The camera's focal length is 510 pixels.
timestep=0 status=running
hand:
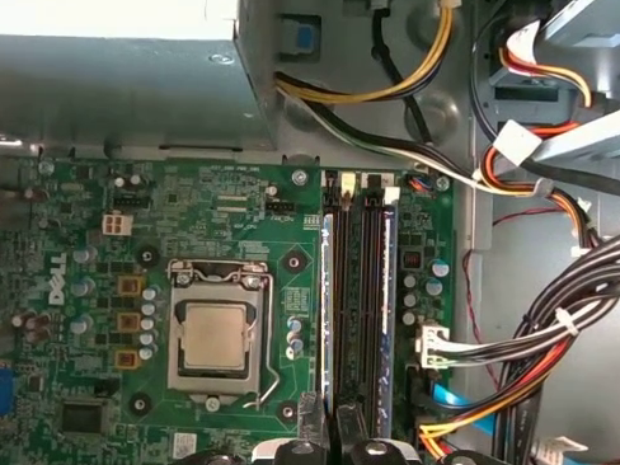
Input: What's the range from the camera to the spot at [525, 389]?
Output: 8.1 inches
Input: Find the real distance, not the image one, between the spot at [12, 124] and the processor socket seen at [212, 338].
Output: 5.4 inches
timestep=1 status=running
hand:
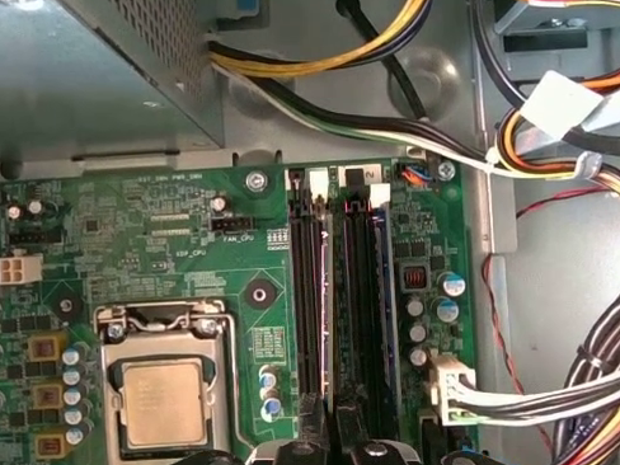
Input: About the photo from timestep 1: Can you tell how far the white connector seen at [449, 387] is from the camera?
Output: 6.8 inches
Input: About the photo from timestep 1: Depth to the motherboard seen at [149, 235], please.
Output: 7.7 inches
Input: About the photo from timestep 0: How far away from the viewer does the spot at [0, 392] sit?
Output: 9.7 inches
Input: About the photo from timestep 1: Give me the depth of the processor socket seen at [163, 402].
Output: 7.4 inches
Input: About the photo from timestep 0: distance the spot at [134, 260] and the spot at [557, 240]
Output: 8.9 inches
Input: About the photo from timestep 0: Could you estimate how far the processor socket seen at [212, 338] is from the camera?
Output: 9.9 inches
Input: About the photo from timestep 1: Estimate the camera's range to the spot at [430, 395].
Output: 7.2 inches
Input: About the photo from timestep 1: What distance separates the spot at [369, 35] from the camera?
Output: 8.0 inches
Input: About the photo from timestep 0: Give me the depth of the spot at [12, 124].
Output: 8.7 inches
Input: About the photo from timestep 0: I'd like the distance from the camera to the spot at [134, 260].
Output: 10.1 inches
